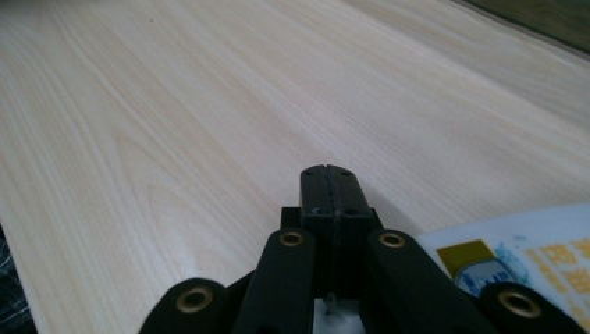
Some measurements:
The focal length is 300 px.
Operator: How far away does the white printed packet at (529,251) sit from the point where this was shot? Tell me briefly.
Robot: Estimated at 0.103 m.
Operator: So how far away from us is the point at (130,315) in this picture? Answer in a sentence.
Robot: It's roughly 0.119 m from the lens.
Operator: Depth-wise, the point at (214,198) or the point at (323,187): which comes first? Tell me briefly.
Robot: Closer: the point at (323,187)
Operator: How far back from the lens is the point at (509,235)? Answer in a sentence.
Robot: The camera is 0.107 m from the point at (509,235).
